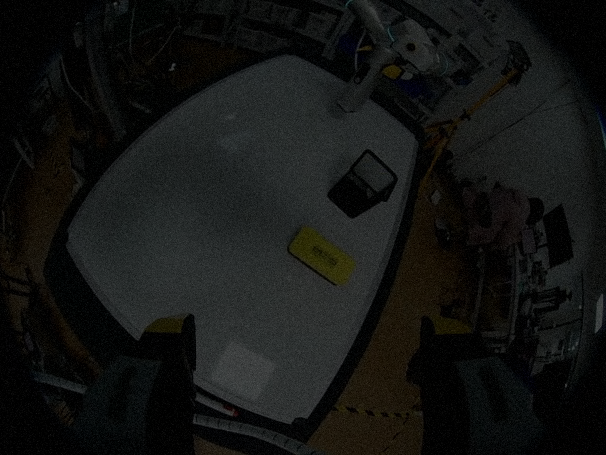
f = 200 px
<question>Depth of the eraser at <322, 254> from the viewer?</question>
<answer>12.3 inches</answer>
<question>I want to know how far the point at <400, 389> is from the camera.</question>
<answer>43.1 inches</answer>
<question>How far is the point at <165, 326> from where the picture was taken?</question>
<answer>2.7 inches</answer>
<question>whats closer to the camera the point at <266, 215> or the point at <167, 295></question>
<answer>The point at <167, 295></answer>
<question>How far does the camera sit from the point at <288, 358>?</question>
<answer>10.6 inches</answer>
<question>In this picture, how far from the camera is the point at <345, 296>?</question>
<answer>13.1 inches</answer>
